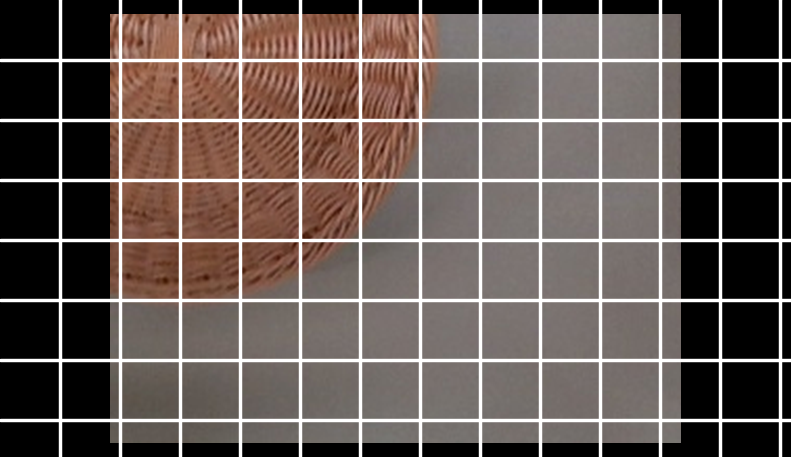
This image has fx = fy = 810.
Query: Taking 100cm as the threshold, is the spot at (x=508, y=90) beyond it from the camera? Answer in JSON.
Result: {"answer": false}
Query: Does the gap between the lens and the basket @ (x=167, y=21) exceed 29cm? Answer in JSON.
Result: {"answer": true}
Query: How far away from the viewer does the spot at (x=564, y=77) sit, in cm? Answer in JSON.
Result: {"answer_cm": 53.2}
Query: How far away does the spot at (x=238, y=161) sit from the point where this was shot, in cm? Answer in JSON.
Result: {"answer_cm": 49.8}
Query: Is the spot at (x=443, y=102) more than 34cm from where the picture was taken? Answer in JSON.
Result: {"answer": true}
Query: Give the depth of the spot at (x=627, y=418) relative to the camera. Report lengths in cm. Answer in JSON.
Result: {"answer_cm": 62.8}
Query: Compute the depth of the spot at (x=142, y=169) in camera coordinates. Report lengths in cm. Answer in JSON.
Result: {"answer_cm": 49.0}
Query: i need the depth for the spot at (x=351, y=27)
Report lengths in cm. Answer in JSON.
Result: {"answer_cm": 47.9}
